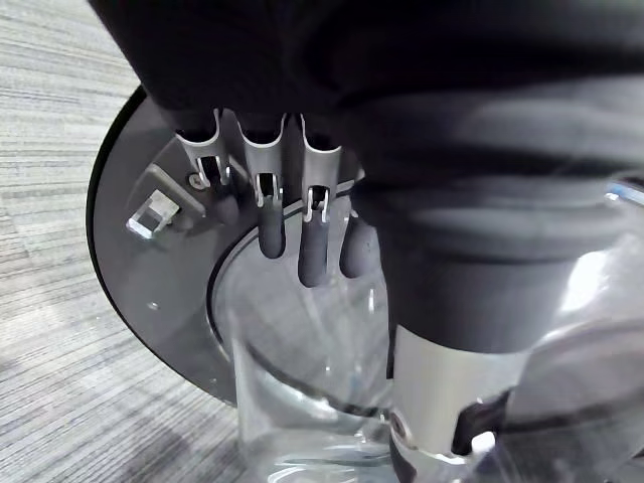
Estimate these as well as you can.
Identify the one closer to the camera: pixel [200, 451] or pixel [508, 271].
pixel [508, 271]
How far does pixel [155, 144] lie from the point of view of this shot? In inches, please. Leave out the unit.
6.2
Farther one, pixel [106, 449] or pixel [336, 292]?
pixel [106, 449]
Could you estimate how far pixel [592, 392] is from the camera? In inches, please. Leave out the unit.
8.3
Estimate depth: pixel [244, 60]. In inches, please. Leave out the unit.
2.6
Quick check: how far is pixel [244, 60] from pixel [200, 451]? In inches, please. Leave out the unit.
22.5
